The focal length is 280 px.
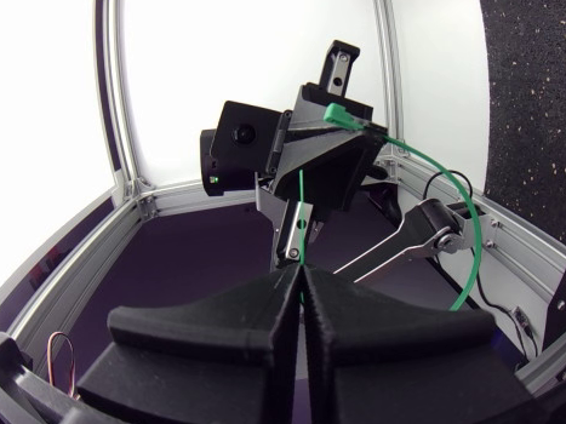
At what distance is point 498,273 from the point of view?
385mm

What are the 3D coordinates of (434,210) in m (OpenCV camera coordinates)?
(0.227, -0.001, 0.370)

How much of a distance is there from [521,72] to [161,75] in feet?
2.556

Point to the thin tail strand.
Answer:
(303, 229)

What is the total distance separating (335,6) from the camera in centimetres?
57.6

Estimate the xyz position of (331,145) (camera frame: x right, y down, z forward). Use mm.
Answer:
(20, -27, 110)

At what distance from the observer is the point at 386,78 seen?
64.2 cm

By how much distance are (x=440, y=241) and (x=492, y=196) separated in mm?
151

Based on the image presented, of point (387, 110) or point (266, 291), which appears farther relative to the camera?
point (387, 110)

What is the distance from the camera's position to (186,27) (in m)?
0.573

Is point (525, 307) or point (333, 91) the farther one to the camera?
point (525, 307)

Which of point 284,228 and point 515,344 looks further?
point 515,344

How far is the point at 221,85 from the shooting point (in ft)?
2.118

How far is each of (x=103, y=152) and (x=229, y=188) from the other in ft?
1.806

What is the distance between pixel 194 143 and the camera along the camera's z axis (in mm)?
700

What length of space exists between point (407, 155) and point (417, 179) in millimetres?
104

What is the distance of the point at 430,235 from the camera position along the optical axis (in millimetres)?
351

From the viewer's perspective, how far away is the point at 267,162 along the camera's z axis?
0.196m
